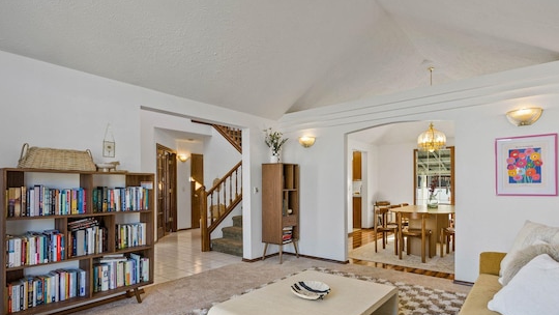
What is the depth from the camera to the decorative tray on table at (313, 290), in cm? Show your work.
Opposite edges: (291, 288), (330, 290)
Physical span parallel to the image plane ≈ 32.0 cm
Span in pixels = √((330 − 291)² + (290 − 288)²) = 39 px
Focal length ≈ 310 px
Distance = focal length × physical span / span in pixels = 310 × 32.0 / 39 = 254.4 cm
